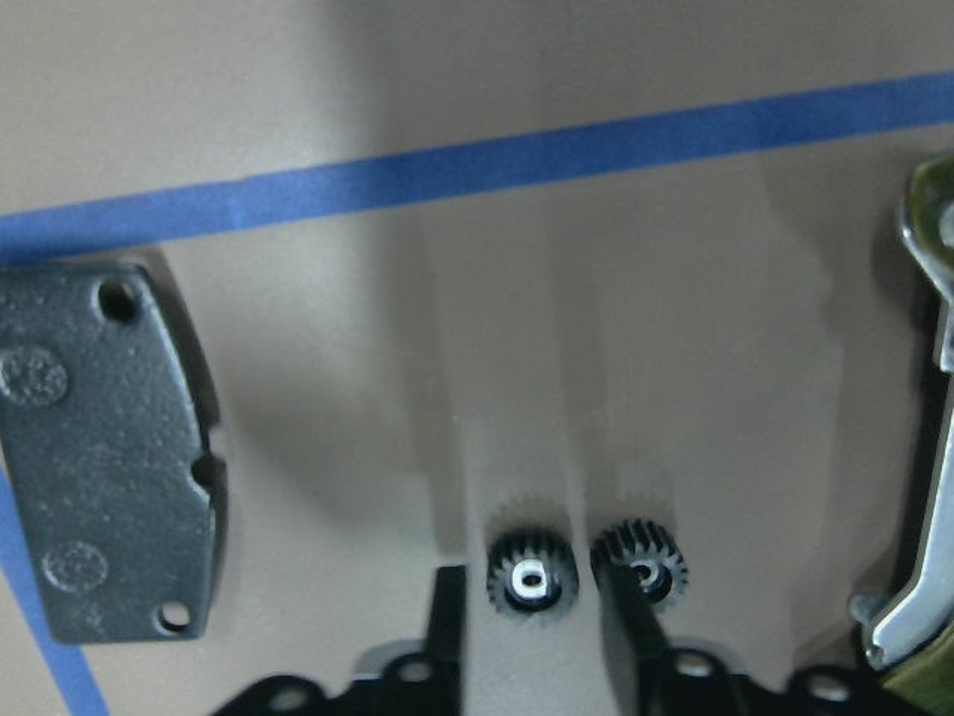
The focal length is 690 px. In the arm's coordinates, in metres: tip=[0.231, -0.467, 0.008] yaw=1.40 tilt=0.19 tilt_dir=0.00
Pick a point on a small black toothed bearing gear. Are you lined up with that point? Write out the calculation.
Small black toothed bearing gear: pixel (531, 572)
Going straight down, the gripper lands at: (531, 587)
Offset right in the picture ≈ 0.000 m
Offset up in the picture ≈ 0.004 m
Picture right, in the arm's axes = (cos(yaw), sin(yaw)) = (cos(1.40), sin(1.40)) = (0.170, 0.985)
Picture up, in the arm's axes = (-sin(yaw), cos(yaw)) = (-0.985, 0.170)
Move = offset right × picture right + offset up × picture up = 0.000 × (0.170, 0.985) + 0.004 × (-0.985, 0.170) = (-0.004, 0.001) m
Goal = tip + move = (0.231, -0.467) + (-0.004, 0.001) = (0.227, -0.466) m
Length of the move = √((-0.004)² + 0.001²) = 0.004 m
Lined up (within 0.02 m)? 0.004 < 0.02, so yes
